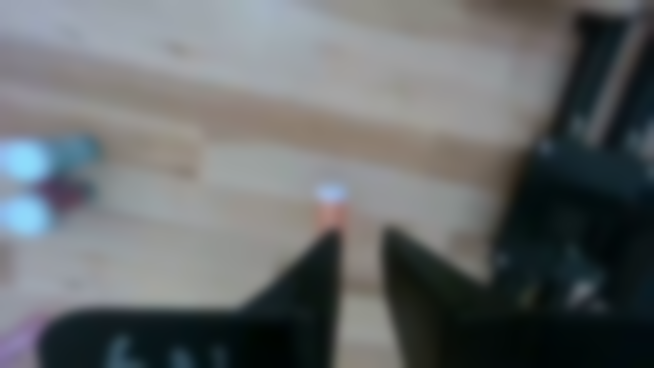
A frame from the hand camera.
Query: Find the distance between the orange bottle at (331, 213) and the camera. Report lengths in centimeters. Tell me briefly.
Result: Looks like 30.4cm.
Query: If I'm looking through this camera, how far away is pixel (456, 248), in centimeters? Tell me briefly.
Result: About 32.8cm.
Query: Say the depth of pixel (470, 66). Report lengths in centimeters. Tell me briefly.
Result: Depth: 28.1cm.
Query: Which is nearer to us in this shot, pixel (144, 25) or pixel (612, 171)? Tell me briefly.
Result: That's pixel (144, 25).
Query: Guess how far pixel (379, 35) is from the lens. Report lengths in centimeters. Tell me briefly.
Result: That's 26.7cm.
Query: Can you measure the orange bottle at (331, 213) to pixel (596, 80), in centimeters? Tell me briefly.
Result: 25.2cm or so.
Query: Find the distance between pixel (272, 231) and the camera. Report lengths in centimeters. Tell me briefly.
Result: About 30.3cm from the camera.
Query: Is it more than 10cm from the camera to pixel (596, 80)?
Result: yes
